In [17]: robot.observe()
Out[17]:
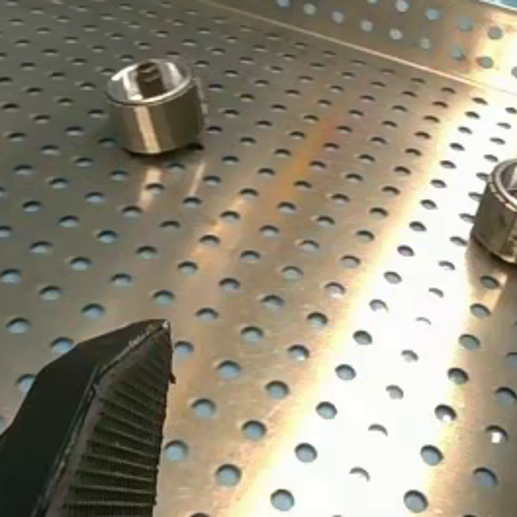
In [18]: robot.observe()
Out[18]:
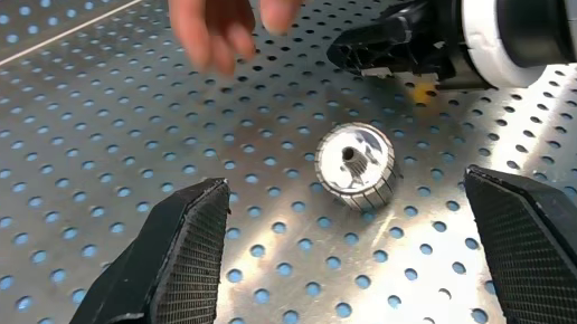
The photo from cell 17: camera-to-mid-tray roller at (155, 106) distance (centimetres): 27
